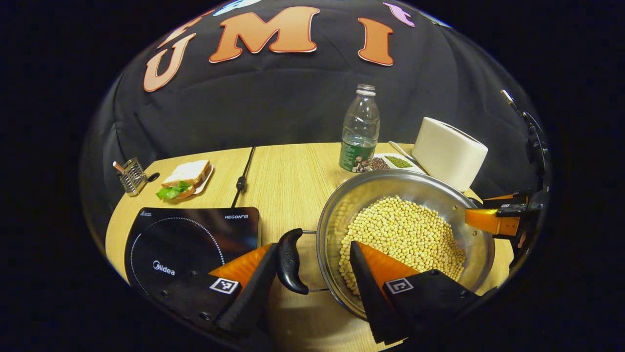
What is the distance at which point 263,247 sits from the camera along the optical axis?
0.13 metres

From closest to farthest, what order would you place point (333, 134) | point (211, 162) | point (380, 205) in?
1. point (380, 205)
2. point (211, 162)
3. point (333, 134)

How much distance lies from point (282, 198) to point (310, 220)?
80 millimetres

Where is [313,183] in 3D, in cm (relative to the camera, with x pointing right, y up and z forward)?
(0.5, -1.4, 34.8)

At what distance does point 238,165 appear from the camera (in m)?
0.41

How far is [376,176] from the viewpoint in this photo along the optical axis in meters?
0.23

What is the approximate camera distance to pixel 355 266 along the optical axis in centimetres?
10.9

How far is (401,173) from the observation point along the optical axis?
0.754ft

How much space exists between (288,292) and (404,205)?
0.782 feet

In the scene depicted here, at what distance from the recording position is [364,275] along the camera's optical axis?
0.271 ft

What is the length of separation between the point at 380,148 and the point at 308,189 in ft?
1.04

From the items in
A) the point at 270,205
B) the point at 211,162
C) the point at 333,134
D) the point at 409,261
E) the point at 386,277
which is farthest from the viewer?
the point at 333,134

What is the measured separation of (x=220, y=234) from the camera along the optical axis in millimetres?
161

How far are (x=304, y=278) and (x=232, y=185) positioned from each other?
275 millimetres

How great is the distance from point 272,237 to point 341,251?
0.11 m

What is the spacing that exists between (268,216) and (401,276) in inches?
9.17

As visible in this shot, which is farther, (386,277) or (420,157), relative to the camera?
(420,157)

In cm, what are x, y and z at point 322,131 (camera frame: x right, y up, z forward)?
(3.9, 19.6, 56.5)

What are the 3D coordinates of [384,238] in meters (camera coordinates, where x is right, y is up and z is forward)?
(0.103, -0.098, 0.190)

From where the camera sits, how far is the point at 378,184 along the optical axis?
232 millimetres

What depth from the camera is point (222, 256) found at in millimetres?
132

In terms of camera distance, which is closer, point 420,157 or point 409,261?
point 409,261

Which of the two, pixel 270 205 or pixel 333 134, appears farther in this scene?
pixel 333 134
